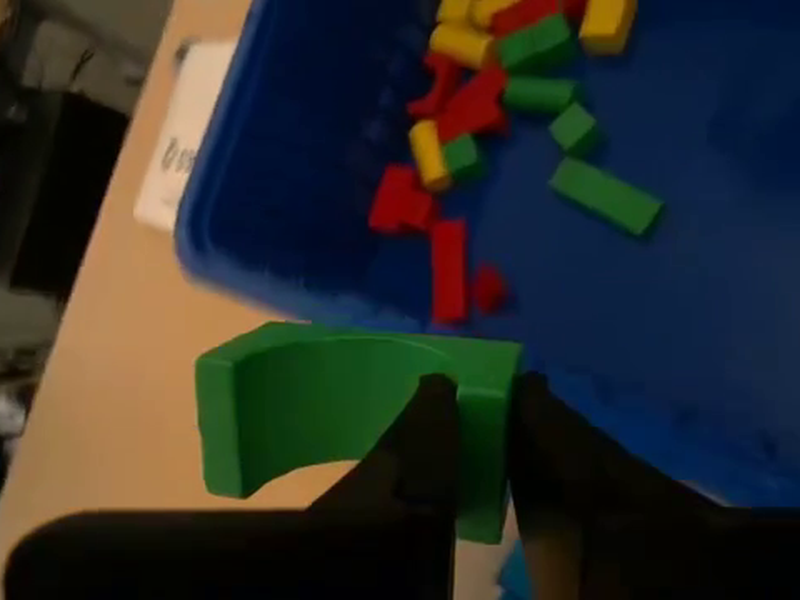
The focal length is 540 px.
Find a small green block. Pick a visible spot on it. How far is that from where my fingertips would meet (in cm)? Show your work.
Where the fingertips would meet: at (485, 399), depth ~ 11.0 cm
Small green block: at (462, 155), depth ~ 48.3 cm
Forward = object depth - fingertip depth = 48.3 - 11.0 = 37.3 cm
Right of the fingertips ~ 1.4 cm
Down from the fingertips ~ -15.2 cm
Total distance = sqrt(forward**2 + right**2 + down**2) = sqrt(37.3**2 + 1.4**2 + (-15.2)**2) = 40.3 cm
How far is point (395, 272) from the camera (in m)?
0.53
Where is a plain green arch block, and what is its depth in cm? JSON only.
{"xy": [307, 385], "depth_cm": 11.3}
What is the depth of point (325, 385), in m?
0.11
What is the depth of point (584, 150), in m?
0.45
